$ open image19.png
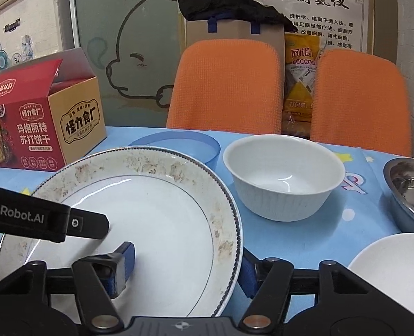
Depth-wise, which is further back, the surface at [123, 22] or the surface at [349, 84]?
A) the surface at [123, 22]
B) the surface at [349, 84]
A
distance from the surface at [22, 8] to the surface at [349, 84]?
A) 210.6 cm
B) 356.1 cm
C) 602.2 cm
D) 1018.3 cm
A
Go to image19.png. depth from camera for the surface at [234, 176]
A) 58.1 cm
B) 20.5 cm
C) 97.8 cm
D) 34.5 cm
B
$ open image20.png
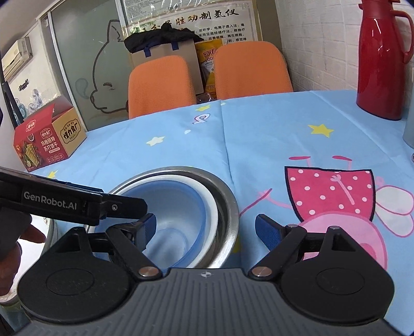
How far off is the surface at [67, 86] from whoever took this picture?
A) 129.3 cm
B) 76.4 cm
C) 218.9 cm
A
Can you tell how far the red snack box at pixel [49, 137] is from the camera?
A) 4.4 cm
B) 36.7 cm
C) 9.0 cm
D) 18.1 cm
B
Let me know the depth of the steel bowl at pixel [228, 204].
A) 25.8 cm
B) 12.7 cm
B
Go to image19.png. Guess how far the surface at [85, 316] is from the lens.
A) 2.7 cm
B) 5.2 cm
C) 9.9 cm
B
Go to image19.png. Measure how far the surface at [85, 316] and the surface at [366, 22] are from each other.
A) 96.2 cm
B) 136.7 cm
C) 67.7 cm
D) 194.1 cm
B
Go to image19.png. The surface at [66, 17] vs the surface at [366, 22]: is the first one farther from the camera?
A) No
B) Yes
B
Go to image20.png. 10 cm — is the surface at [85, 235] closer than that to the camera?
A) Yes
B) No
A
